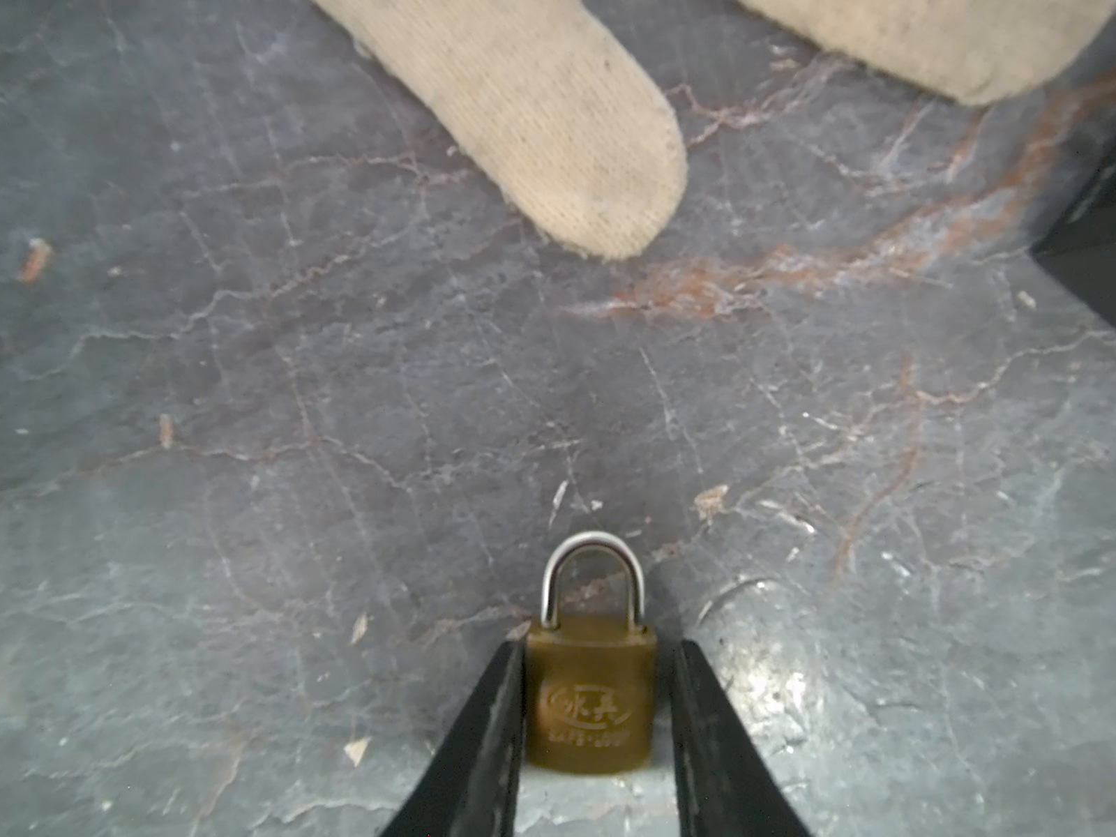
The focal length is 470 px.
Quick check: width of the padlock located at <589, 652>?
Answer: about 2.5cm
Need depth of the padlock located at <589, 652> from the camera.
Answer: about 8.8cm
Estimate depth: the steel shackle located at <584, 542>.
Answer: about 9.6cm
